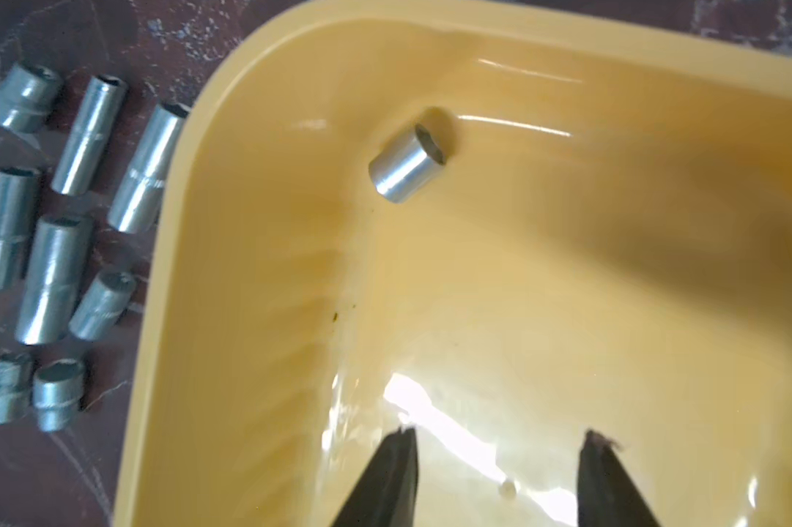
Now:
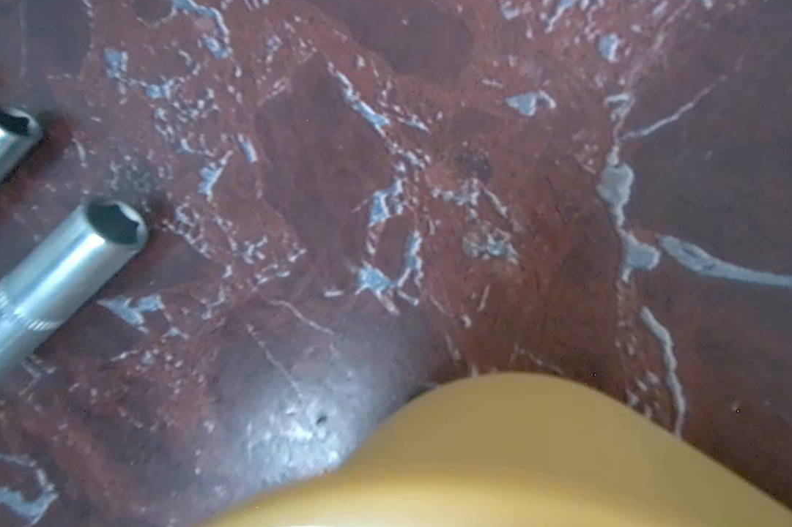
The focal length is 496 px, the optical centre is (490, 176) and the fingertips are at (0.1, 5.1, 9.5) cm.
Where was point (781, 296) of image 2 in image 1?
out of view
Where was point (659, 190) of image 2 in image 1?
out of view
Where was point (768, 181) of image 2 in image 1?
out of view
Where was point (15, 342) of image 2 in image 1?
[148, 196]
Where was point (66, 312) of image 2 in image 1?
[168, 172]
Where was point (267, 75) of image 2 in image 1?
out of view
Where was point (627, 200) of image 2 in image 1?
out of view
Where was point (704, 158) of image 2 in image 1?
out of view
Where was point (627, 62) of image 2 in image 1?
out of view
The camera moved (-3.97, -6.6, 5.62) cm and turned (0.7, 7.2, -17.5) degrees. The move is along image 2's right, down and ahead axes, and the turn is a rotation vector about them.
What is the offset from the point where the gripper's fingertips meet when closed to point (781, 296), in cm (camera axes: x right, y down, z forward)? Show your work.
Same point in image 1: out of view, so can't triangulate
Depth: about 9.7 cm
Right of the camera: about 5.7 cm
Down from the camera: about 2.2 cm
From the fingertips = (right, down, depth) - fingertips = (5.7, 2.2, 9.7) - (0.1, 5.1, 9.5) = (5.6, -2.9, 0.2) cm
Between the fingers? no
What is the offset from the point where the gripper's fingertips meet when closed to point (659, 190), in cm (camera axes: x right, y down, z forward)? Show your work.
Same point in image 1: out of view, so can't triangulate
Depth: about 10.1 cm
Right of the camera = (x - centre x) * depth / focal length = (659 - 490) * 10.1 / 496 = 3.4 cm
Down from the camera = (y - centre y) * depth / focal length = (190 - 176) * 10.1 / 496 = 0.3 cm
From the fingertips = (right, down, depth) - fingertips = (3.4, 0.3, 10.1) - (0.1, 5.1, 9.5) = (3.3, -4.8, 0.6) cm
Between the fingers? no
